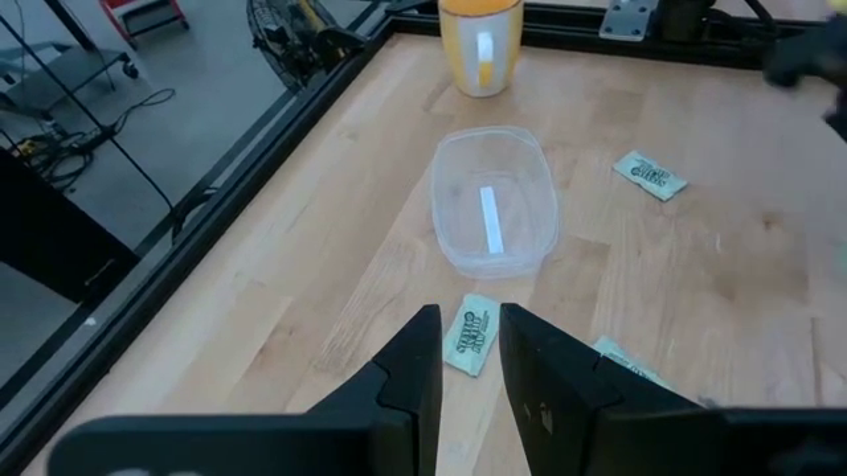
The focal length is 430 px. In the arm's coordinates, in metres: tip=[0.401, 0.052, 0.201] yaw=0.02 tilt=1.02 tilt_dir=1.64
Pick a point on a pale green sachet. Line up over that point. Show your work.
Pale green sachet: pixel (471, 335)
Spot straight below the gripper: (474, 474)
Offset right in the image ≈ 0.005 m
Offset up in the image ≈ 0.093 m
Image right, in the arm's axes = (cos(yaw), sin(yaw)) = (cos(0.02), sin(0.02)) = (1.000, 0.020)
Image up, in the arm's axes = (-sin(yaw), cos(yaw)) = (-0.020, 1.000)
Move = offset right · image right + offset up · image up = 0.005 · (1.000, 0.020) + 0.093 · (-0.020, 1.000) = (0.003, 0.093) m
New position = tip + move = (0.401, 0.052) + (0.003, 0.093) = (0.404, 0.145) m
Length of the move = √(0.003² + 0.093²) = 0.093 m
Lined up already (within 0.02 m)? 0.093 ≥ 0.02, so no
